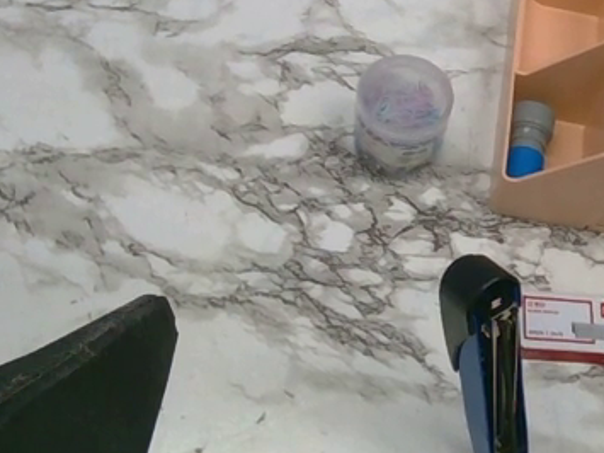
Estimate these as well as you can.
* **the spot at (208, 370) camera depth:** 42 centimeters
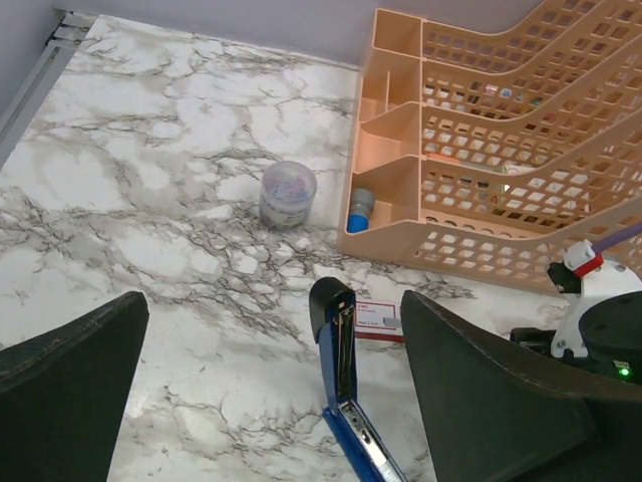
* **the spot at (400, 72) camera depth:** 55 centimeters
